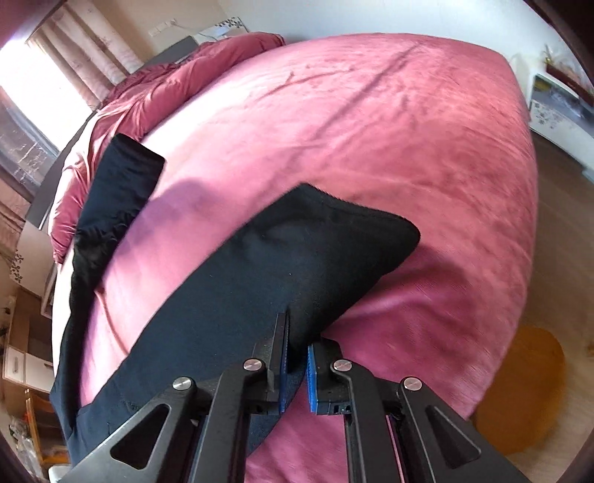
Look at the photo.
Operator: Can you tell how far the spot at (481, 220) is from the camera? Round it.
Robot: 14 centimetres.
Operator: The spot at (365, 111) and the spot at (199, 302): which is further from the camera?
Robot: The spot at (365, 111).
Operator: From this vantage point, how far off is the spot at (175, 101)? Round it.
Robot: 73 centimetres.
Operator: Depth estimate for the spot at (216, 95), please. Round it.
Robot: 56 centimetres.
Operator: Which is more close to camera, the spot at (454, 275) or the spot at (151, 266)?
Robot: The spot at (454, 275).
